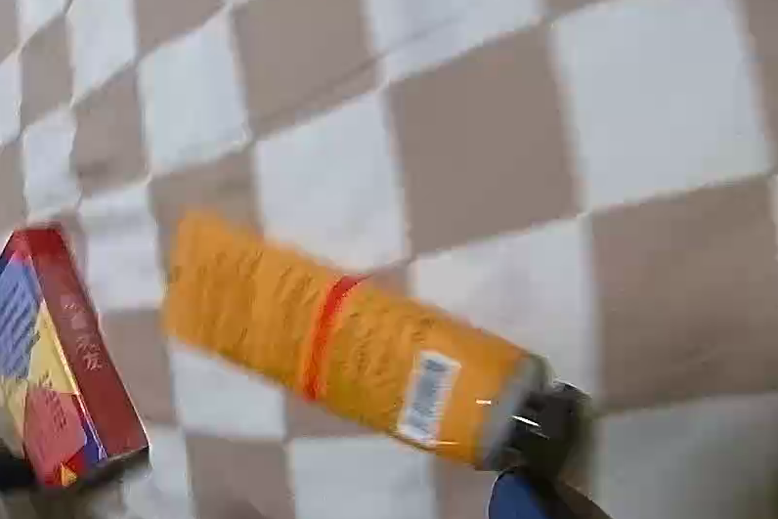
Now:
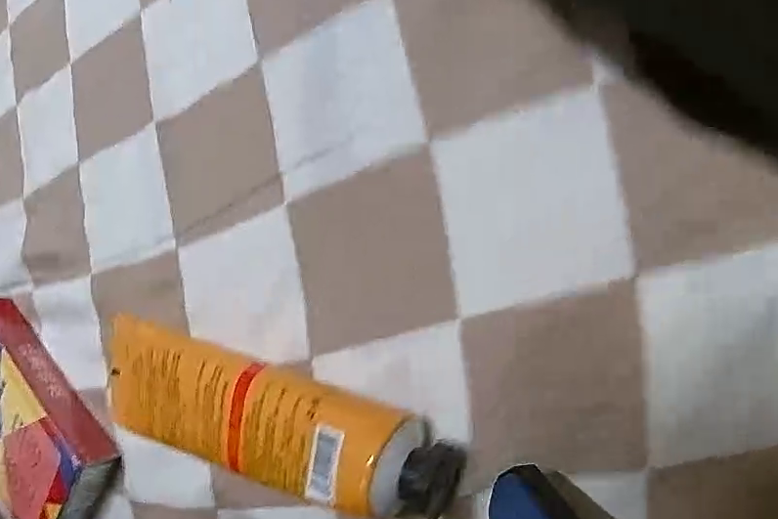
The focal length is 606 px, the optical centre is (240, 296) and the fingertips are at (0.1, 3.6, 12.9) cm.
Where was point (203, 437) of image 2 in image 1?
[276, 355]
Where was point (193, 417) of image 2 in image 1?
[265, 332]
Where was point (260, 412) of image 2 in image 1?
[352, 333]
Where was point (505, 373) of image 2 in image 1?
[636, 274]
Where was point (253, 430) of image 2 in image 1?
[341, 353]
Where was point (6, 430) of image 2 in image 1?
[34, 379]
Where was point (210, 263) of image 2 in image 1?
[291, 157]
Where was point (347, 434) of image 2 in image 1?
[460, 366]
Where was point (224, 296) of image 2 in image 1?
[306, 193]
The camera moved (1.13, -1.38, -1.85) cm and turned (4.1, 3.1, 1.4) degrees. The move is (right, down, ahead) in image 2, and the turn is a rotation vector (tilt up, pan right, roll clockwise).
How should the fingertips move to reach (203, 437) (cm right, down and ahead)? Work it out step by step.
Same point in image 1: (276, 355)
Lens distortion: small
Without the rotation = (276, 355) rotated by (-4.1, -3.1, -1.4) degrees = (245, 399)
Parallax in x = 245 - 203 = 42 px
Pixels from centre = 245 - 240 = 5 px
Depth = (focal length * move right - pixels from centre * move ahead) / parallax = (606 * 1.13 - 5 * (-1.85)) / 42 = (684.78 - (-9.25)) / 42 = 694.03 / 42 = 16.5 cm
Right of the camera = (x - centre x) * depth / focal length = (203 - 240) * 16.5 / 606 = -1.0 cm
Down from the camera = (y - centre y) * depth / focal length = (437 - 296) * 16.5 / 606 = 3.8 cm
From the fingertips = (right, down, depth) - fingertips = (-1.0, 3.8, 16.5) - (0.1, 3.6, 12.9) = (-1.1, 0.2, 3.6) cm
Is that point where the fingertips would close? no
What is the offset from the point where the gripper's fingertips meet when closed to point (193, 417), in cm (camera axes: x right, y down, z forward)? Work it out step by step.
Same point in image 1: (265, 332)
Lens distortion: small
Without the rotation = (265, 332) rotated by (-4.1, -3.1, -1.4) degrees = (234, 376)
Parallax in x = 234 - 193 = 41 px
Pixels from centre = 234 - 240 = -6 px
Depth = (focal length * move right - pixels from centre * move ahead) / parallax = (606 * 1.13 - (-6) * (-1.85)) / 41 = (684.78 - 11.1) / 41 = 673.68 / 41 = 16.4 cm
Right of the camera = (x - centre x) * depth / focal length = (193 - 240) * 16.4 / 606 = -1.3 cm
Down from the camera = (y - centre y) * depth / focal length = (417 - 296) * 16.4 / 606 = 3.3 cm
From the fingertips = (right, down, depth) - fingertips = (-1.3, 3.3, 16.4) - (0.1, 3.6, 12.9) = (-1.4, -0.3, 3.5) cm
Is that point where the fingertips would close? no
